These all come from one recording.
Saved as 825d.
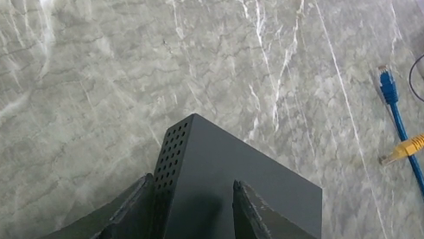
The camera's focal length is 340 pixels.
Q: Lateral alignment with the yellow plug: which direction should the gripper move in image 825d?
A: right
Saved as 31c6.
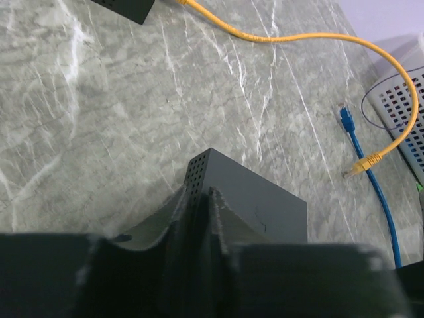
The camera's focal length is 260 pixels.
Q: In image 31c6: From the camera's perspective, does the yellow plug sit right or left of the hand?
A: right
